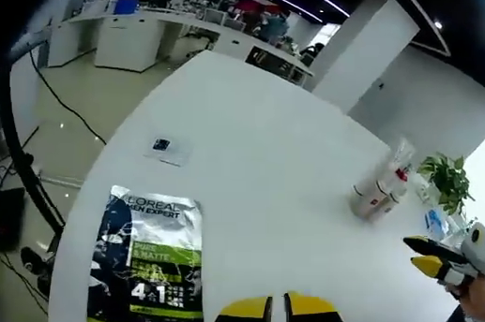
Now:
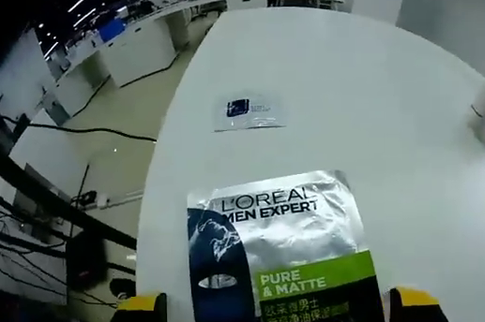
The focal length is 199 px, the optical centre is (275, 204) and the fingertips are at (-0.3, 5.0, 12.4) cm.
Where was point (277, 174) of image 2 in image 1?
[164, 193]
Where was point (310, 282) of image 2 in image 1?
[160, 255]
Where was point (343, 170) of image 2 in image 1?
[203, 202]
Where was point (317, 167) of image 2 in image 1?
[189, 196]
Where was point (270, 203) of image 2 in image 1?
[154, 207]
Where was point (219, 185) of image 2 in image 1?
[131, 188]
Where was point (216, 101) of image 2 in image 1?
[153, 134]
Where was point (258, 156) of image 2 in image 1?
[158, 179]
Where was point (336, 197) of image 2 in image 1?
[191, 215]
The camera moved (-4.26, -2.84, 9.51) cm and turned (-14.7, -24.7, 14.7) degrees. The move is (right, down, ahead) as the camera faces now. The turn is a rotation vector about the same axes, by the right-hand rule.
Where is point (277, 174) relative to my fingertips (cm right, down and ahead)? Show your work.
In image 1: (164, 193)
Lens distortion: too large to triangulate
Estimated depth ≈ 14.7 cm
Right of the camera = (x - centre x) × depth / focal length = (277 - 275) × 14.7 / 199 = 0.1 cm
Down from the camera = (y - centre y) × depth / focal length = (174 - 204) × 14.7 / 199 = -2.2 cm
Offset = (right, down, depth) - fingertips = (0.1, -2.2, 14.7) - (-0.3, 5.0, 12.4) = (0.4, -7.2, 2.3) cm
Between the fingers? no
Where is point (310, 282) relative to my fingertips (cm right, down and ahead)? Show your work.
In image 1: (160, 255)
Lens distortion: too large to triangulate
Estimated depth ≈ 11.3 cm
Right of the camera ≈ 2.2 cm
Down from the camera ≈ 4.7 cm
Offset = (right, down, depth) - fingertips = (2.2, 4.7, 11.3) - (-0.3, 5.0, 12.4) = (2.5, -0.3, -1.1) cm
Between the fingers? maybe
